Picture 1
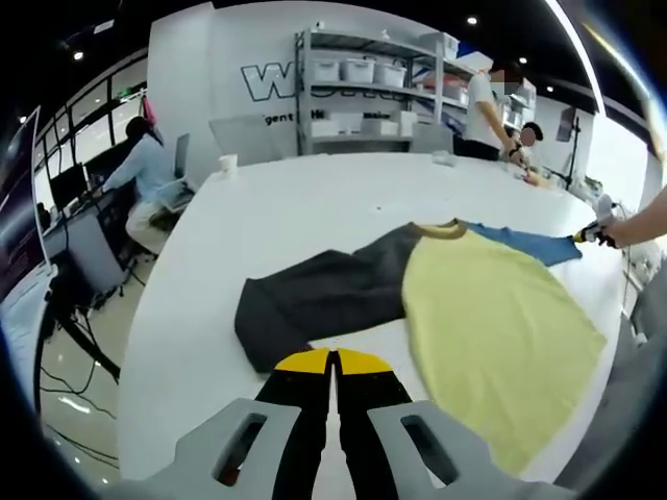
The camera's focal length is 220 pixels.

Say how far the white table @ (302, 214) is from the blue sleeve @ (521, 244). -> 48.9 cm
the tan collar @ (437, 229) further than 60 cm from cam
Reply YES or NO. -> NO
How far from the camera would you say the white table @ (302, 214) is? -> 45.9 cm
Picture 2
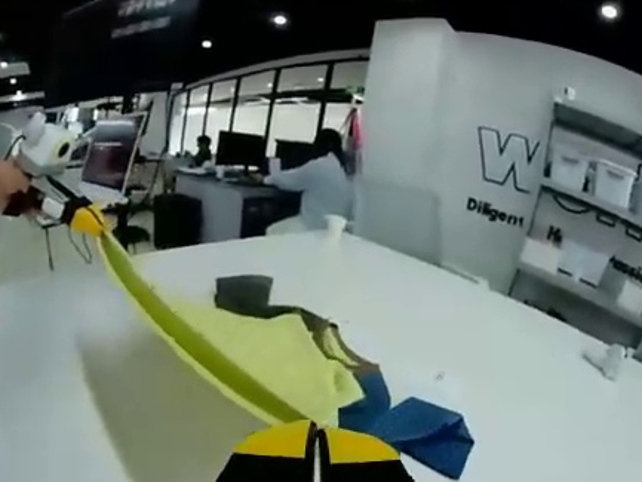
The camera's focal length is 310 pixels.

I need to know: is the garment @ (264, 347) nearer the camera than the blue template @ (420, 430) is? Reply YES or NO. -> NO
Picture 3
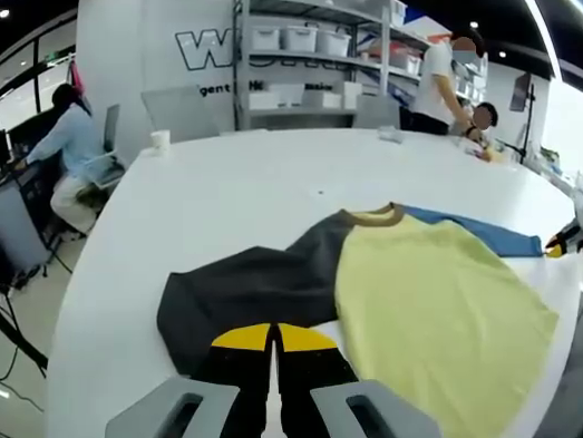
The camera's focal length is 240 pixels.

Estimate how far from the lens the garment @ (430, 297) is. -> 25.8 cm
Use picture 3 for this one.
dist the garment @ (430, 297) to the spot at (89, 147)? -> 201.0 cm
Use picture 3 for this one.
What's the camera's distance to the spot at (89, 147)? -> 120.9 cm
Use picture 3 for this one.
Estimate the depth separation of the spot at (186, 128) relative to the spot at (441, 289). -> 71.1 cm
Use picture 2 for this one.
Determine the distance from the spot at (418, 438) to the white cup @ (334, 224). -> 84.8 cm
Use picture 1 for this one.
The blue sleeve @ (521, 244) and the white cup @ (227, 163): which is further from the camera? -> The white cup
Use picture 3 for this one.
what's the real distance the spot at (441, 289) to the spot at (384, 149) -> 66.8 cm
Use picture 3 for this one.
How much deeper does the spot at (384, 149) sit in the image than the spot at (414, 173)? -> 18.4 cm
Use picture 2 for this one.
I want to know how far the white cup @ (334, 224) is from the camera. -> 109.2 cm
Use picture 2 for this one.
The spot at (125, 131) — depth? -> 72.7 cm
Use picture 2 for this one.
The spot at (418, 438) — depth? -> 29.3 cm
